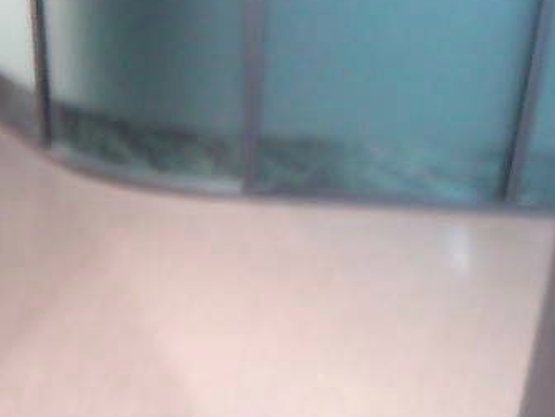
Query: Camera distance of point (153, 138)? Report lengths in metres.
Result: 2.721 m
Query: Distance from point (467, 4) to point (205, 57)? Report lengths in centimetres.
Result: 88.3 cm
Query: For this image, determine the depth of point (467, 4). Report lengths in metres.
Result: 2.450 m
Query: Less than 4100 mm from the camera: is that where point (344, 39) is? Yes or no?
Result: yes
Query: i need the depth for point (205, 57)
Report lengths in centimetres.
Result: 255.8 cm
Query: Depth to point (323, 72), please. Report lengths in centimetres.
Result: 256.4 cm
